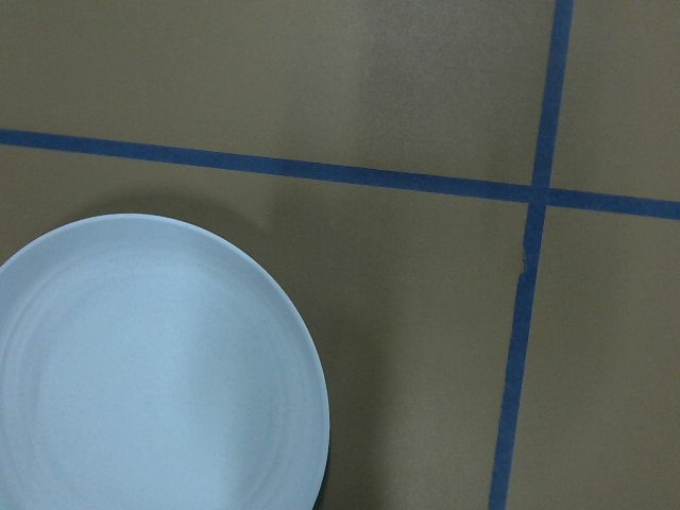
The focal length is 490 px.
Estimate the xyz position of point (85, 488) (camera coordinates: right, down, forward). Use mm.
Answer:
(-153, 141, 294)

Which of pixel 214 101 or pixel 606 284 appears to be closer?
pixel 606 284

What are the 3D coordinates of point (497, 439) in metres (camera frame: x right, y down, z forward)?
(0.089, 0.106, 0.280)

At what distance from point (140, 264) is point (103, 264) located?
2.2cm

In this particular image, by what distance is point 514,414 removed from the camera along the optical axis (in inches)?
11.01

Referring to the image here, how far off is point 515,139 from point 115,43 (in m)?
0.248

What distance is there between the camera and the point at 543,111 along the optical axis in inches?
10.98

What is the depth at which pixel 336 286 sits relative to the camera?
290 millimetres

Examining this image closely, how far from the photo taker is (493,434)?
28.1 centimetres

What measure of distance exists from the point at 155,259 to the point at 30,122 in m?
0.123

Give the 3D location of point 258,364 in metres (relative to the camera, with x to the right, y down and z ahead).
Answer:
(-0.048, 0.065, 0.286)

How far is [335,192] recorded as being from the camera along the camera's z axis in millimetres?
289

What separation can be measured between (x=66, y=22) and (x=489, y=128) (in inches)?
10.51

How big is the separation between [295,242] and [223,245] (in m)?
0.045

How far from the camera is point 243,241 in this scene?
295 mm

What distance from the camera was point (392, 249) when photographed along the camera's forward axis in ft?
0.940

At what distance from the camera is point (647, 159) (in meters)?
0.274

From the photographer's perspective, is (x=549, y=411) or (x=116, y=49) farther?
(x=116, y=49)

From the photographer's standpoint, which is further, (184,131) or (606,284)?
(184,131)

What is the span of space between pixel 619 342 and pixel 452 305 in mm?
95

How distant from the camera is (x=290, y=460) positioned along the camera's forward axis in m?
0.278
